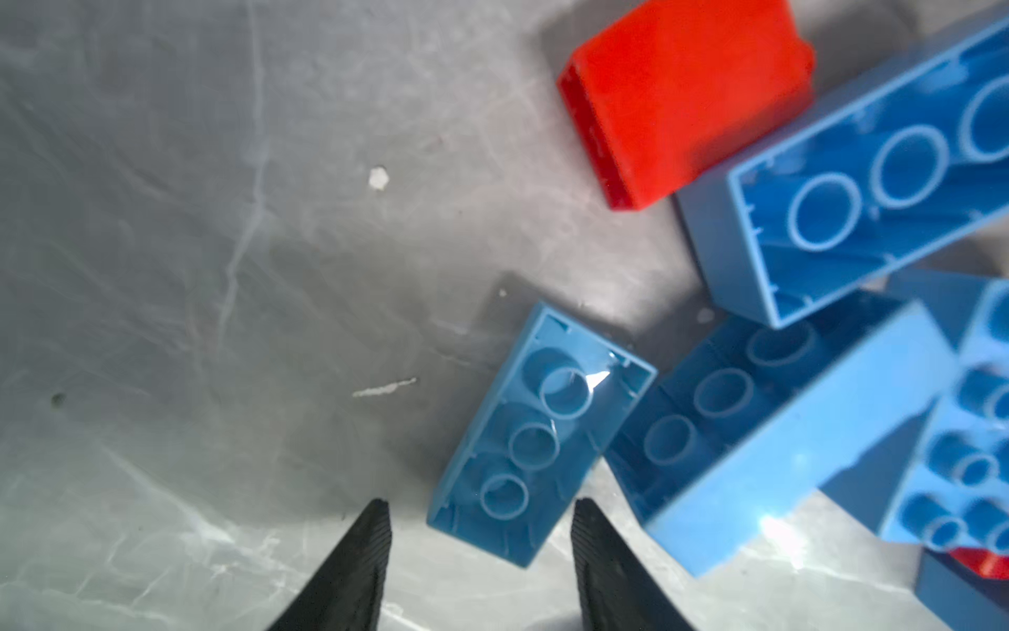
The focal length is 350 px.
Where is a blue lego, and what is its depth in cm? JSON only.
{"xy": [569, 386], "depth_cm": 8.7}
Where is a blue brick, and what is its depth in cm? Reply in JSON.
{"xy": [772, 406], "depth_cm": 7.1}
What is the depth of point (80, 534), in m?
0.109
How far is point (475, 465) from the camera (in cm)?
9.1
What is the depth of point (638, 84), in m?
0.068
